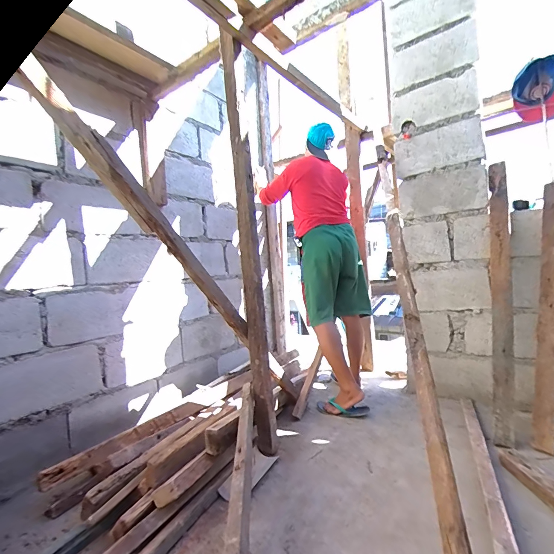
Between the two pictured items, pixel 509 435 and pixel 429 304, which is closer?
pixel 509 435

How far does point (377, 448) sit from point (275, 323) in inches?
45.95

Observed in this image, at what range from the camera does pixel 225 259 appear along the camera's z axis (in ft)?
7.07

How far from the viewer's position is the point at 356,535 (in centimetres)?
87.1

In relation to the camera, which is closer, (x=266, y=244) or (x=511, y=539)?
(x=511, y=539)

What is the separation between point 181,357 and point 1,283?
0.86 meters

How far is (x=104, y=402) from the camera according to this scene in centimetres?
144.1

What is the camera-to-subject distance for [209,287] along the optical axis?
115.3 cm

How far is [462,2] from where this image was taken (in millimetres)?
1663

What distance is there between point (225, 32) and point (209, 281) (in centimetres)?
94.3

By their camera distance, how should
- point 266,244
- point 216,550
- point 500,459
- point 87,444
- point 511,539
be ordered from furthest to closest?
point 266,244, point 87,444, point 500,459, point 216,550, point 511,539

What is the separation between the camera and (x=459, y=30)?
1650mm

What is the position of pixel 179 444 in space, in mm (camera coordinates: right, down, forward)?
(-335, 576, 1124)

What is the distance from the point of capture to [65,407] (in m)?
1.32

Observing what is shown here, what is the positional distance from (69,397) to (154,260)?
0.71 metres

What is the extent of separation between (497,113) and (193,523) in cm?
232.2

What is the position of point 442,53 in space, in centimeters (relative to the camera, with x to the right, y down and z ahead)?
(86.4, -116.7, 170.5)

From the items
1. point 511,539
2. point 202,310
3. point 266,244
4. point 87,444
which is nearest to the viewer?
point 511,539

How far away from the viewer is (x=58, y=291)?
137.7 centimetres

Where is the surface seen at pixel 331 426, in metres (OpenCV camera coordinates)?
(0.242, 0.665, 1.454)

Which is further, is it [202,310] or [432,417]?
[202,310]

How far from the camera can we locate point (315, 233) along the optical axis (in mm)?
1777

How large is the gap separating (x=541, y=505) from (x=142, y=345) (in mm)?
1592
